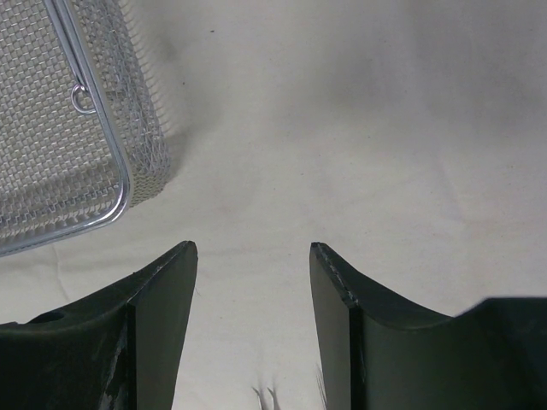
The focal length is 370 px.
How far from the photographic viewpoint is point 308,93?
0.223m

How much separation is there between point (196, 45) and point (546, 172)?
0.218 m

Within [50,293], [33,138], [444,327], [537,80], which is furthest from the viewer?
[50,293]

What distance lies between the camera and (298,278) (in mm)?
251

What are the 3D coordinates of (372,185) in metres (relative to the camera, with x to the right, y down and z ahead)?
(0.060, -0.012, 0.227)

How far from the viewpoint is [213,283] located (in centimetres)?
26.6

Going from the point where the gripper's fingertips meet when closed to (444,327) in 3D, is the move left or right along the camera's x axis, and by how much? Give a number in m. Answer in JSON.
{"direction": "right", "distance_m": 0.027}

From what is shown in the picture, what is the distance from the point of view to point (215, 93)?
0.236m

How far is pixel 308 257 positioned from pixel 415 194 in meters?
0.078

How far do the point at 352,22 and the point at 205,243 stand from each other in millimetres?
168

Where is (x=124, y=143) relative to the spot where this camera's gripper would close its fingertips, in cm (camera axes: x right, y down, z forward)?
(-6.9, -5.0, 4.2)

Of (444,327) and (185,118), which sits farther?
(185,118)

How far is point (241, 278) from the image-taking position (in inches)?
10.24

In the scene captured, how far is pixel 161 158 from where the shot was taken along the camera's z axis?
9.08 inches

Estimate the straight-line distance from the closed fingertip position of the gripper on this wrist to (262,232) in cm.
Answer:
10.0

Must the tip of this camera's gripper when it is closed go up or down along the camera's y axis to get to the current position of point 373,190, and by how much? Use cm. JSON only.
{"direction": "up", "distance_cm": 2.7}

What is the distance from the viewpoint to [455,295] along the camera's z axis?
23.1 centimetres

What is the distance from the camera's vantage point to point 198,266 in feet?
0.869

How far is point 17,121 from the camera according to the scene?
0.896ft

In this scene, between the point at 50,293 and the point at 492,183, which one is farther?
the point at 50,293

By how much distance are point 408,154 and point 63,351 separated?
205mm

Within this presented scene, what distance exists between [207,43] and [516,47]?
174mm

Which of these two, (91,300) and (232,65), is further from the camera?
(232,65)

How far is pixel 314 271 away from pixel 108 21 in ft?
0.632

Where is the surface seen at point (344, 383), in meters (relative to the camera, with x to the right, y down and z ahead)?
(0.016, 0.041, 0.085)

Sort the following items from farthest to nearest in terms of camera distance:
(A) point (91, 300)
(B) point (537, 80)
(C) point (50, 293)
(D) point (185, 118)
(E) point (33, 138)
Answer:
(C) point (50, 293)
(E) point (33, 138)
(D) point (185, 118)
(B) point (537, 80)
(A) point (91, 300)

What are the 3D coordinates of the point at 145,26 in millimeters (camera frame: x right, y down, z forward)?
(-83, -115, 237)
